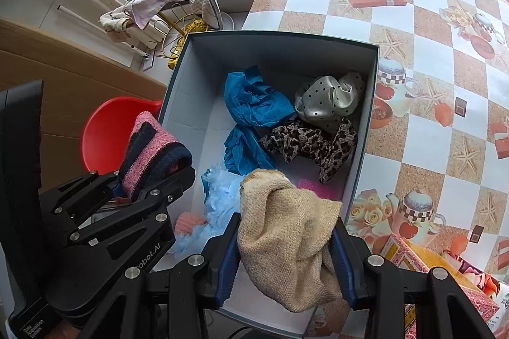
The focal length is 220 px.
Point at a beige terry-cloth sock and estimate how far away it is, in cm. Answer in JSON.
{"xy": [286, 226], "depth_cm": 8.8}
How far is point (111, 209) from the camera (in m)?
0.720
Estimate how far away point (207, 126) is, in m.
0.299
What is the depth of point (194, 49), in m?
0.222
